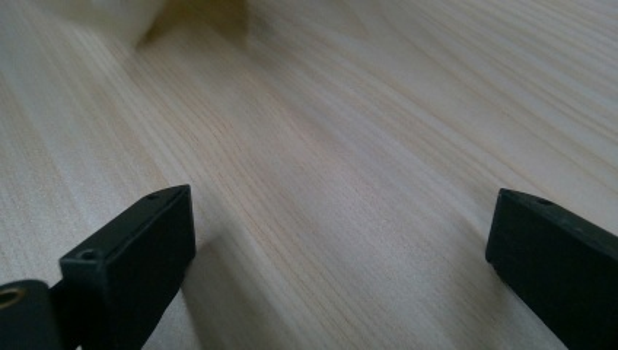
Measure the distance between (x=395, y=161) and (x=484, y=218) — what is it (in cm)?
3.4

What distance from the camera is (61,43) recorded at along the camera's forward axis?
0.470 feet

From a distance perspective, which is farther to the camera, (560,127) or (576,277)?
(560,127)

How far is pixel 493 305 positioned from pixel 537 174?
0.05 meters

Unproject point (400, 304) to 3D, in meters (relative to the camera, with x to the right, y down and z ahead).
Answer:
(0.026, 0.037, 0.091)

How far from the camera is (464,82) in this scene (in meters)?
0.13

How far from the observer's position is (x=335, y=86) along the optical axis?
129mm

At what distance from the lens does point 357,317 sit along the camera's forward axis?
3.50 inches

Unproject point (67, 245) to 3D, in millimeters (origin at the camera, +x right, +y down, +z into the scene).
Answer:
(-76, 22, 99)

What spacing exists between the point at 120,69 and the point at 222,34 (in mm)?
46

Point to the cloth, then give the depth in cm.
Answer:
(124, 19), 15.0 cm

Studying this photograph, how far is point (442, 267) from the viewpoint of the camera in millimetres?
95

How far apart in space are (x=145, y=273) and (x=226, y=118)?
72mm

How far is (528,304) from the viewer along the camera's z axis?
7.3 centimetres

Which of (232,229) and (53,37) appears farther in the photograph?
(53,37)

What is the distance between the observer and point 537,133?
118 mm

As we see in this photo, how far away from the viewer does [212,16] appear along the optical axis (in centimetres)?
15.0
